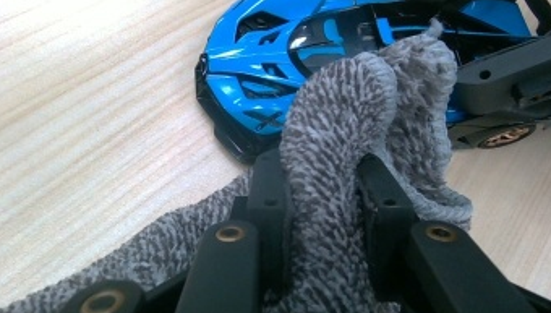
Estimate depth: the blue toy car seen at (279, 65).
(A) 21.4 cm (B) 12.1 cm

B

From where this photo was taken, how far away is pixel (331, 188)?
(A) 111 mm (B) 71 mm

B

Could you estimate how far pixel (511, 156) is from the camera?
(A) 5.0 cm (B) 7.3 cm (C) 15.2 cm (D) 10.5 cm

C

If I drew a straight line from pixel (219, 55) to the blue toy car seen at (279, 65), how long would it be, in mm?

21 mm

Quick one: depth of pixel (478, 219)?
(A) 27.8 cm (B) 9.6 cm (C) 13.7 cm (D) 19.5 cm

C

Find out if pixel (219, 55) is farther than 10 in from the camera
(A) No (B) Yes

A

